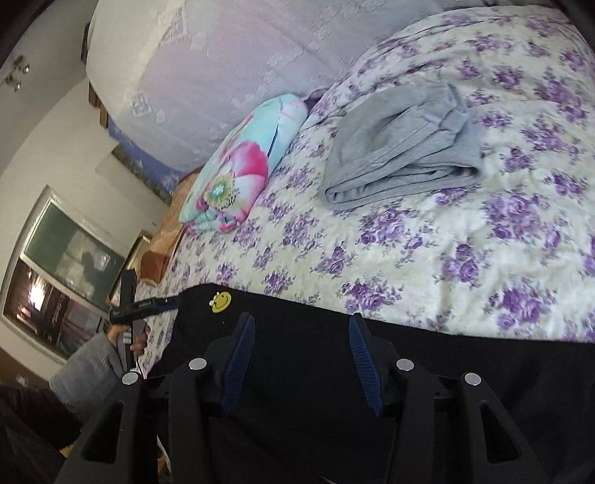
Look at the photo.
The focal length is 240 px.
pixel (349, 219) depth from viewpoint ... 319 mm
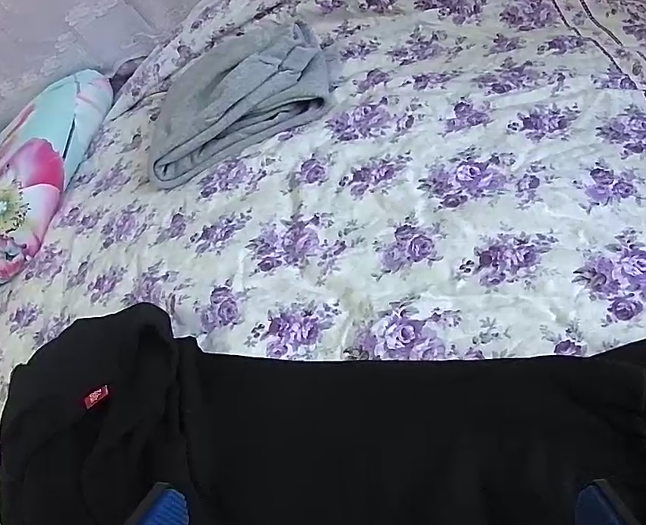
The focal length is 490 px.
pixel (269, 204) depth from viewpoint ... 459 mm
